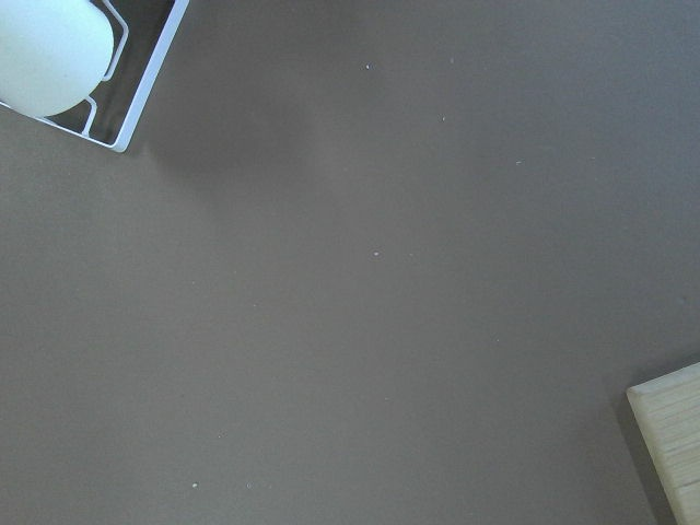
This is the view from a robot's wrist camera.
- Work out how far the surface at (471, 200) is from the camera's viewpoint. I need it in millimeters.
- About 355 millimeters
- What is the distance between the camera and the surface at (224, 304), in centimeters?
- About 36.0 centimeters
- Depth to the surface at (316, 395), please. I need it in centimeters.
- About 35.3 centimeters
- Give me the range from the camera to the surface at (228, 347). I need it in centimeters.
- About 35.8 centimeters
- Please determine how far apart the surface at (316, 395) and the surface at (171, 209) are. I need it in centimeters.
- About 16.9 centimeters
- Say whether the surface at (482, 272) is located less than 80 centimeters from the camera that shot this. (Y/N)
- Y
